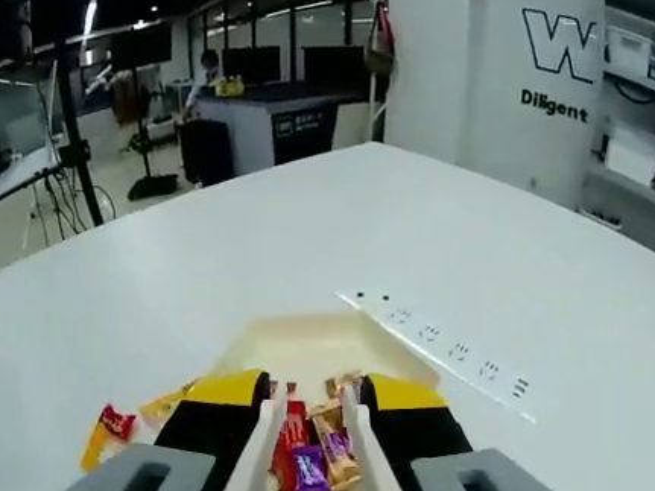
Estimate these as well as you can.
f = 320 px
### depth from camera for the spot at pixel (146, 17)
That's 152.9in.

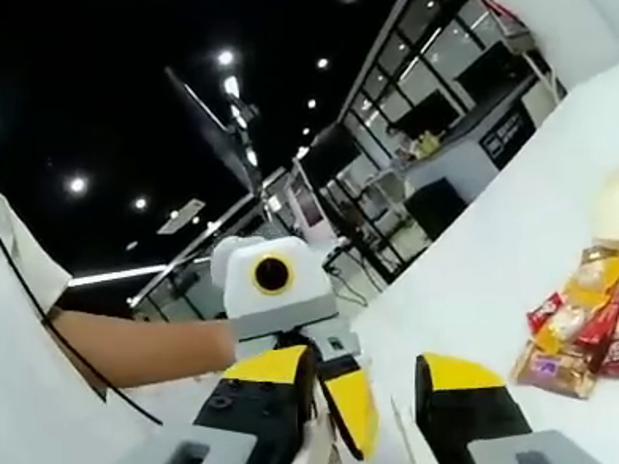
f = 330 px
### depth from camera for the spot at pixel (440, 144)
That's 102.5in.

